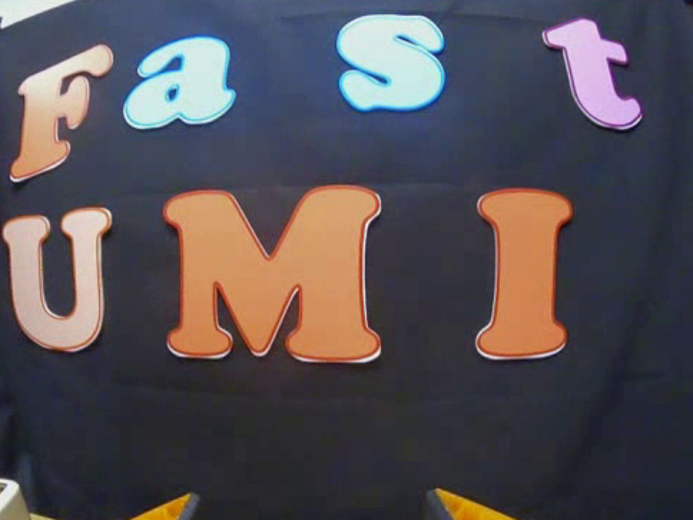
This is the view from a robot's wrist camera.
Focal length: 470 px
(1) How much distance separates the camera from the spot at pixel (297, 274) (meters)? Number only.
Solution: 0.712
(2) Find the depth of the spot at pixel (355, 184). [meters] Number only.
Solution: 0.713
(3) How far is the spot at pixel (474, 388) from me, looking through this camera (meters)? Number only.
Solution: 0.684
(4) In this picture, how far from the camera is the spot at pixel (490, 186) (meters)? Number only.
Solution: 0.695
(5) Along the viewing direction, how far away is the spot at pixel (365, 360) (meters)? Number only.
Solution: 0.699
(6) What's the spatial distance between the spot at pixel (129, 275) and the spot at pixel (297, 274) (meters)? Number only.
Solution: 0.295
